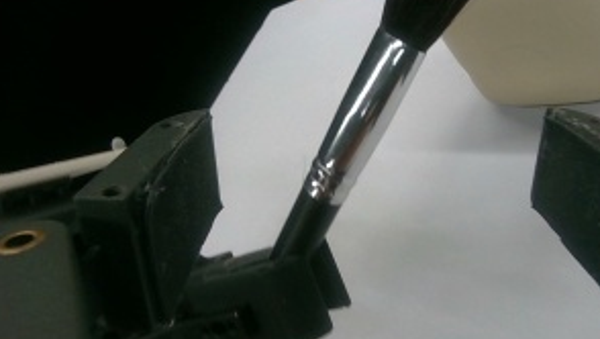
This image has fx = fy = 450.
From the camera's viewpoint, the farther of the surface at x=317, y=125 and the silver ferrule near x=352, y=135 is the surface at x=317, y=125.
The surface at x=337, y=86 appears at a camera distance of 15.0 inches.
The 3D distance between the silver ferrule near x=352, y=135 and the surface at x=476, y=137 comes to 6.6 inches.
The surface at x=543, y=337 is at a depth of 6.8 inches.
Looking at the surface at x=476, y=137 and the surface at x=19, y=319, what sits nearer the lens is the surface at x=19, y=319.
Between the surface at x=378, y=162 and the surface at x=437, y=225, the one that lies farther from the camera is the surface at x=378, y=162.
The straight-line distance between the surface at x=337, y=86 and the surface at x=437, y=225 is 7.1 inches.
